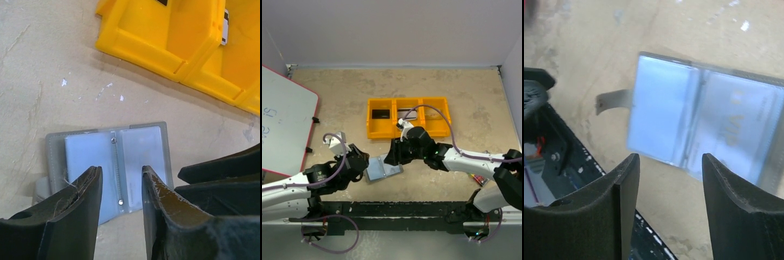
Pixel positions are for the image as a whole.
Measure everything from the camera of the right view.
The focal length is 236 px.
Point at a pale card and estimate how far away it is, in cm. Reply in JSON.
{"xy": [743, 125], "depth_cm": 18.3}
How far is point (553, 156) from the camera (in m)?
0.373
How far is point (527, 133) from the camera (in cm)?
36.8
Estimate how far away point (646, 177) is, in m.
0.270
